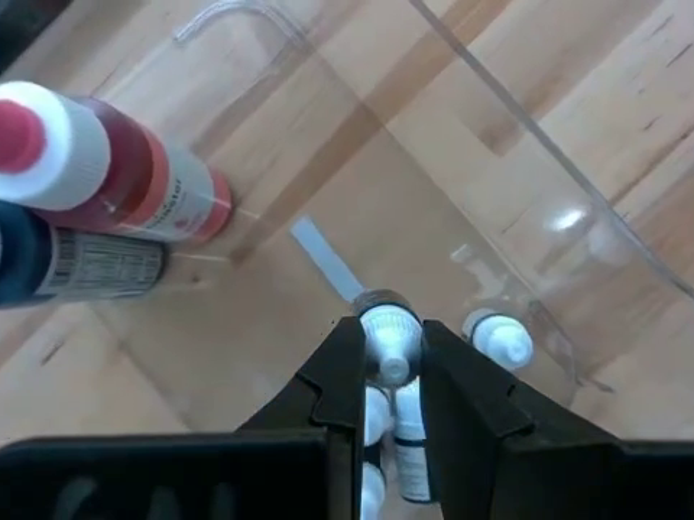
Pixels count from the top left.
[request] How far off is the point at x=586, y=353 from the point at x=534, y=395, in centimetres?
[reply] 13.9 cm.
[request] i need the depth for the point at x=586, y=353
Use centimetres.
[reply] 18.8 cm.
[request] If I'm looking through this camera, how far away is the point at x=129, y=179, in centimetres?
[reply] 12.5 cm.
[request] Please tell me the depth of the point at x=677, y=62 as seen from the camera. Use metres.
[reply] 0.190 m.
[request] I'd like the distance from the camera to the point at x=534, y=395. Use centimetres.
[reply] 7.0 cm.
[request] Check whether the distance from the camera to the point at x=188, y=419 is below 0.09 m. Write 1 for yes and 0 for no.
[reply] 0
